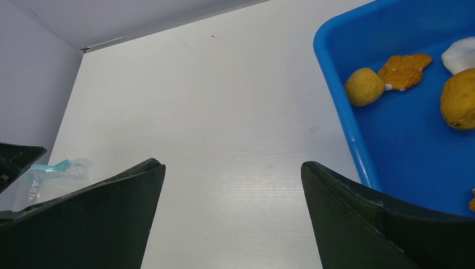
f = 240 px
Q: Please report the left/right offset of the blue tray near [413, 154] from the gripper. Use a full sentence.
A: The lateral offset of the blue tray near [413, 154] from the gripper fingertips is 27.4 cm to the right.
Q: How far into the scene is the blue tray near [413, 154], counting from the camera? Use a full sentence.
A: The estimated depth of the blue tray near [413, 154] from the camera is 36.7 cm.
